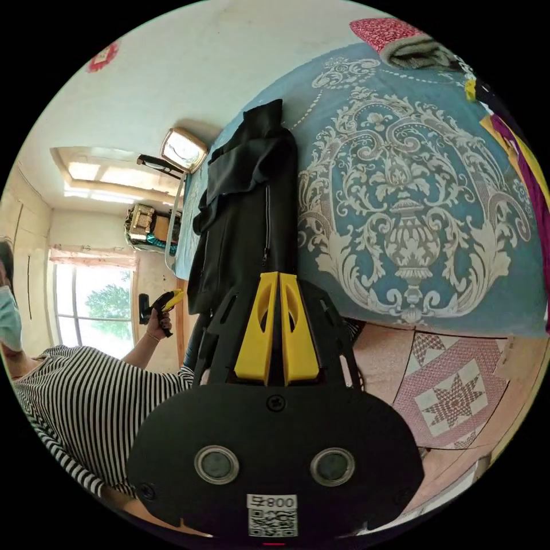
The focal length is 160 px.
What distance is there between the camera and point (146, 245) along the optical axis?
2.30m

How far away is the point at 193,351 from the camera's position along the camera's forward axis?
48.6cm

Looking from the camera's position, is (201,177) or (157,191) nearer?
(201,177)

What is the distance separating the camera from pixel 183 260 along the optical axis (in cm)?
101.5

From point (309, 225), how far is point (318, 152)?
18.5 cm

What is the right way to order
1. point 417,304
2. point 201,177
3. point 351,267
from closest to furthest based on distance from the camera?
point 417,304 < point 351,267 < point 201,177

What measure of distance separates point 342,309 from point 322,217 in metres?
0.17

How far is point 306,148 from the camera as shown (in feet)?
1.05

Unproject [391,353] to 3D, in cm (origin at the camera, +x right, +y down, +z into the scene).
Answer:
(56.5, 36.5, 62.7)

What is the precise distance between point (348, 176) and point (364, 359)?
33.46 inches

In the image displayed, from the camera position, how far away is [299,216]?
323 millimetres

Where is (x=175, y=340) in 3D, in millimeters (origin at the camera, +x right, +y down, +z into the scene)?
(-2354, 1393, 3108)

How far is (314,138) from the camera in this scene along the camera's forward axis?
0.30m

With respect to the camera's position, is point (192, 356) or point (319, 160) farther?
point (192, 356)

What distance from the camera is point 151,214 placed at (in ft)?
6.79

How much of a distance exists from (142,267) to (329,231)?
3781mm

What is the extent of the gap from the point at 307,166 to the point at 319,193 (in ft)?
0.31

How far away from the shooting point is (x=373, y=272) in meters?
0.21

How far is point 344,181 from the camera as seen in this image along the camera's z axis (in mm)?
250

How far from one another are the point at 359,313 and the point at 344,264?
3.21 inches

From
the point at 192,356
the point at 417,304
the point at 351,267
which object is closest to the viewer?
the point at 417,304

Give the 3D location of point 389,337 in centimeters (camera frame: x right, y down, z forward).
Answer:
(55.2, 28.1, 64.7)
